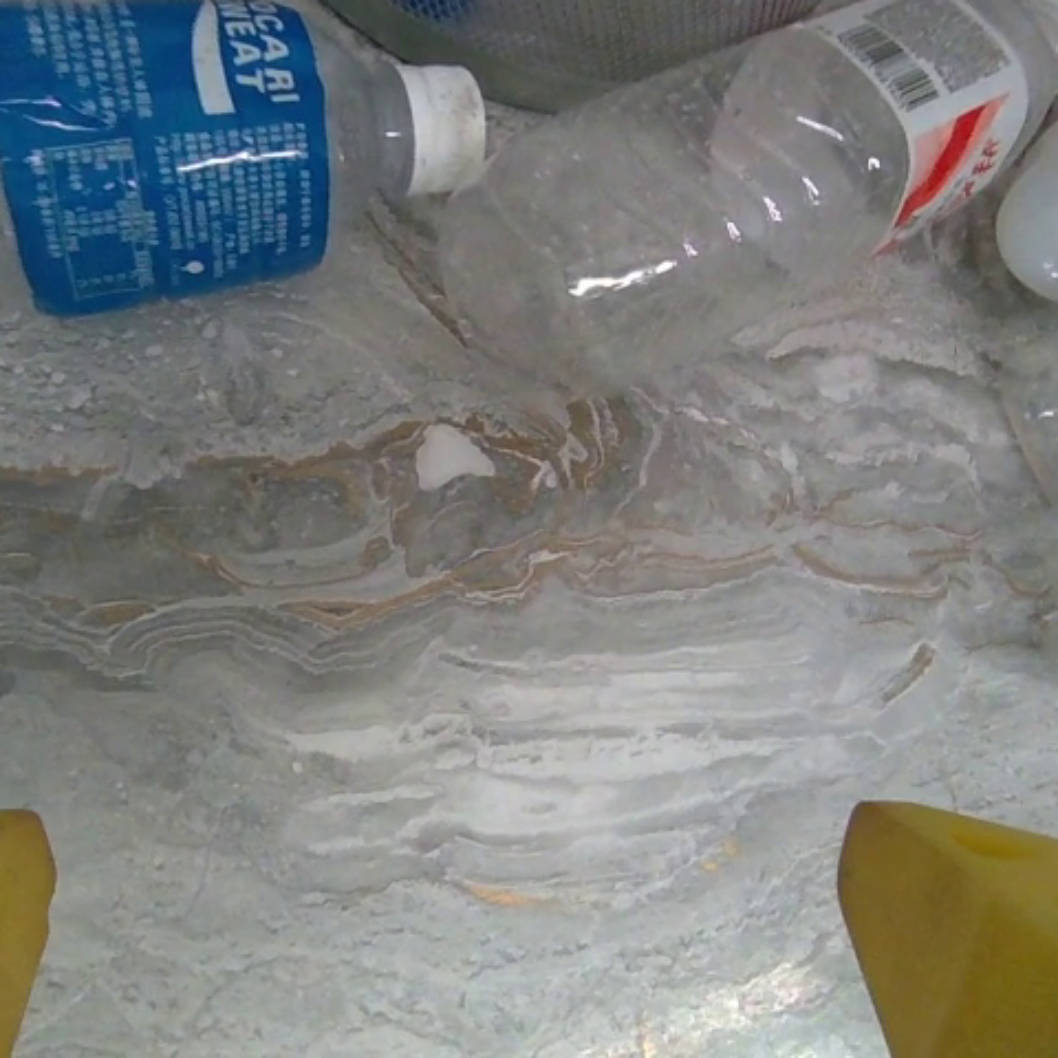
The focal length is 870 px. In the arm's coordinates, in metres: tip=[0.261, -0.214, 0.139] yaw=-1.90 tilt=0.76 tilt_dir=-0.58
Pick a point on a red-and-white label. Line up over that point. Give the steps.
Red-and-white label: pixel (953, 106)
Spot straight below the gripper: (324, 814)
Offset right in the image: about 0.148 m
Offset up in the image: about 0.174 m
Image right, in the arm's axes = (cos(yaw), sin(yaw)) = (cos(-1.90), sin(-1.90)) = (-0.323, -0.946)
Image up, in the arm's axes = (-sin(yaw), cos(yaw)) = (0.946, -0.323)
Move = offset right * image right + offset up * image up = 0.148 * (-0.323, -0.946) + 0.174 * (0.946, -0.323) = (0.117, -0.196) m
Target = tip + move = (0.261, -0.214) + (0.117, -0.196) = (0.378, -0.410) m
Length of the move = sqrt(0.117^2 + (-0.196)^2) = 0.228 m
Lined up before the move (within 0.02 m)? 0.228 >= 0.02, so no
